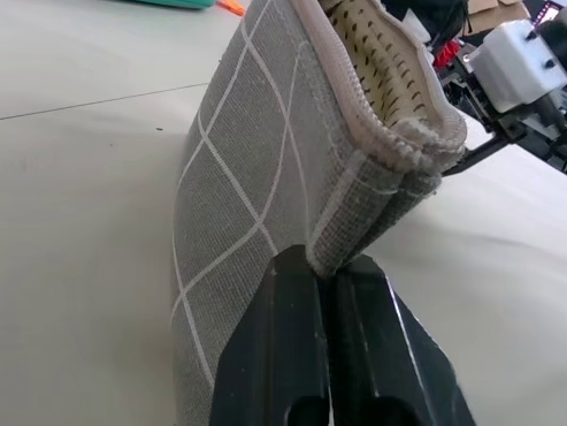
How far is point (x=183, y=13) from where the picture was taken, in mm?

554 mm

Along the viewing direction, how far away is point (x=351, y=20), in mm?

138 mm

Camera-to-point (x=368, y=263) range, in mm?

76 mm

